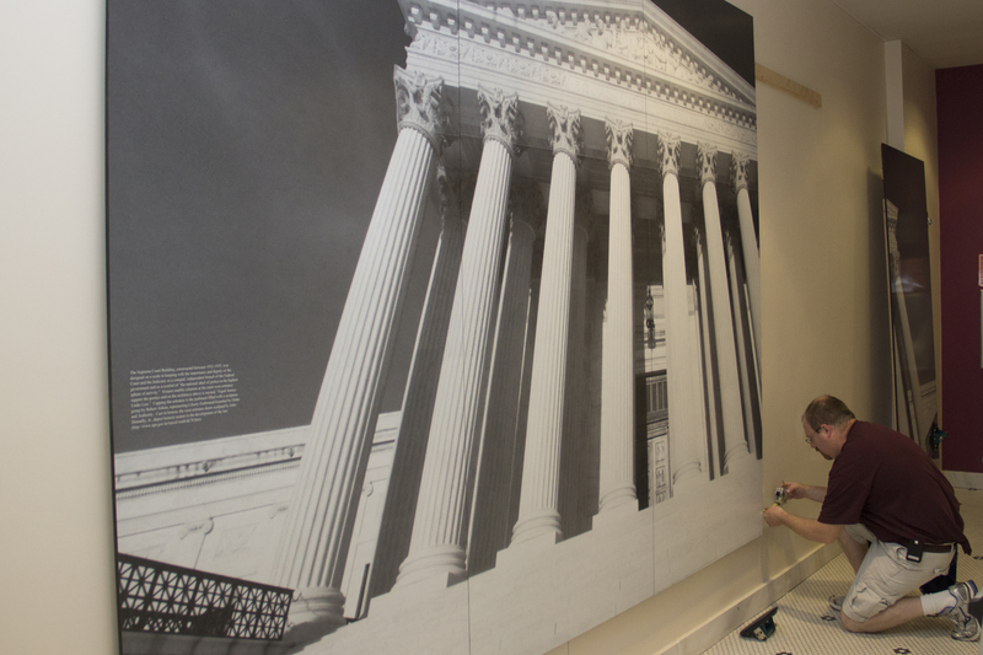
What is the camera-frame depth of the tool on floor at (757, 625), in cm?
273.4
